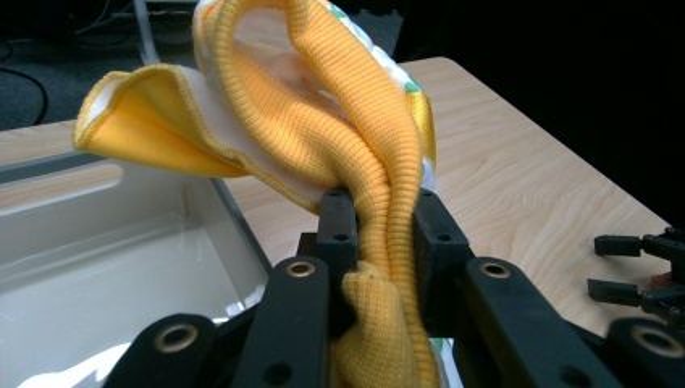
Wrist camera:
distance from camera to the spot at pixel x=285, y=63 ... 0.095 m
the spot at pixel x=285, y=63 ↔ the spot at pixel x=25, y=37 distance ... 1.905 m
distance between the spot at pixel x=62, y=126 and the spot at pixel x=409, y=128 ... 0.406 m
